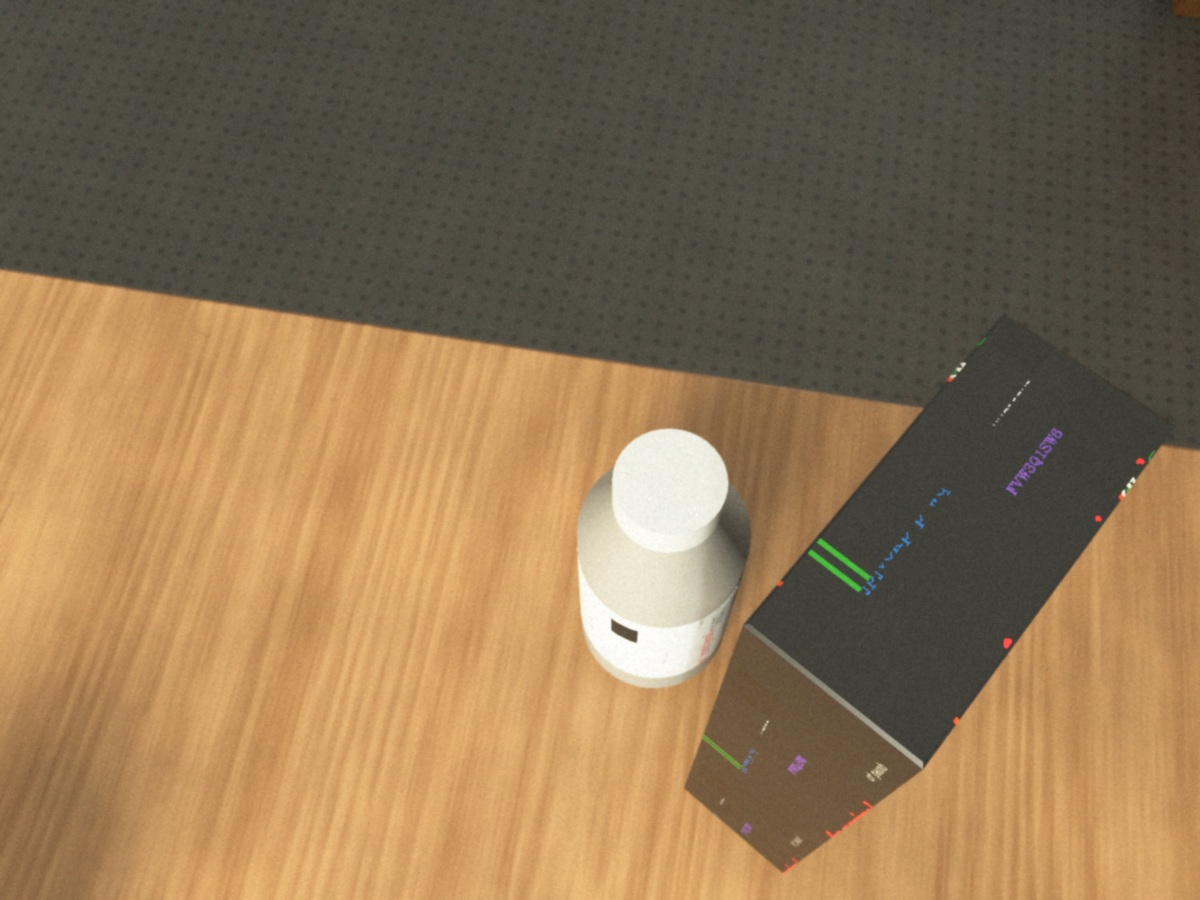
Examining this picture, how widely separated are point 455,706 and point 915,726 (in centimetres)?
22.3

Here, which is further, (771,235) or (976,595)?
(771,235)

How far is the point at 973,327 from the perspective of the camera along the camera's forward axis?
1.46 meters

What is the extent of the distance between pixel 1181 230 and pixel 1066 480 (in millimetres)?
1453

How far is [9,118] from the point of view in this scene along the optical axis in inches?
62.94

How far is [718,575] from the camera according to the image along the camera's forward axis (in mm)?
337

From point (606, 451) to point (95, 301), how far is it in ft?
0.70

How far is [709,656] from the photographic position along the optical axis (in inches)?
16.09

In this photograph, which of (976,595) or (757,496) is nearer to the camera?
(976,595)

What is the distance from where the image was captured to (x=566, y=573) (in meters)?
0.43

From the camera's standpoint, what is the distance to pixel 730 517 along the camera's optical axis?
336 millimetres

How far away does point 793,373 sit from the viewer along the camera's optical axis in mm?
1437

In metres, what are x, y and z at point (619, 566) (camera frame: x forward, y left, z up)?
(0.334, -0.005, -0.032)

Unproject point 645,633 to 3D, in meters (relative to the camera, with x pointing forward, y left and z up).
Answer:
(0.357, -0.013, -0.054)

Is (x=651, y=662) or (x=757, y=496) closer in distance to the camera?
(x=651, y=662)

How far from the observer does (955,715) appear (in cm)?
22.2

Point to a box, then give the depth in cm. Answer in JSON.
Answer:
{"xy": [916, 592], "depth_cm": 23.2}
